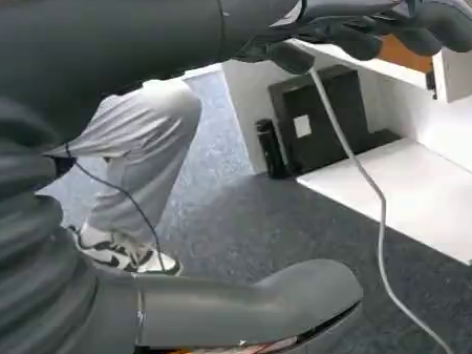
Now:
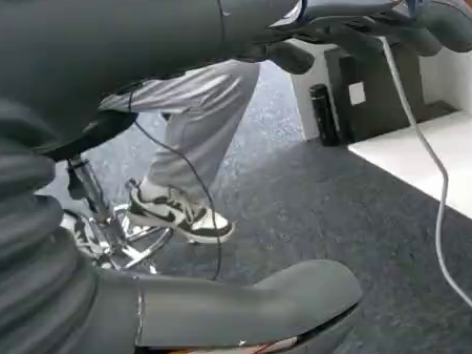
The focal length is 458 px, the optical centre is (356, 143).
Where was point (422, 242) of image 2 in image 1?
[371, 267]
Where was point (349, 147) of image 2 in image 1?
[298, 179]
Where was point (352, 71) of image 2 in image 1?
[296, 106]
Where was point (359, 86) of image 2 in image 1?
[304, 119]
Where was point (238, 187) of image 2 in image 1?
[186, 226]
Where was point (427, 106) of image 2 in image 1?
[373, 135]
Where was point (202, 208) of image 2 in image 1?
[149, 250]
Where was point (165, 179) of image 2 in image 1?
[107, 223]
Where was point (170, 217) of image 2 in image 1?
[114, 262]
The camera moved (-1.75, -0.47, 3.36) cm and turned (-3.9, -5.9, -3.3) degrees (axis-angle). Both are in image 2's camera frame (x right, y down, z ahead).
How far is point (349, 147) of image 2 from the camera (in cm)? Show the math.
Match in image 1: (298, 179)
Lens distortion: small
Without the rotation = (298, 179) rotated by (3.9, 5.9, 3.3) degrees = (344, 146)
Shift in x = 344 − 349 = -5 px, too small to triangulate
Estimated depth ≈ 159.4 cm
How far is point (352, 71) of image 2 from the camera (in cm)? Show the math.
Match in image 1: (296, 106)
Lens distortion: small
Without the rotation = (296, 106) rotated by (3.9, 5.9, 3.3) degrees = (346, 73)
Shift in x = 346 − 352 = -6 px, too small to triangulate
Estimated depth ≈ 160.8 cm
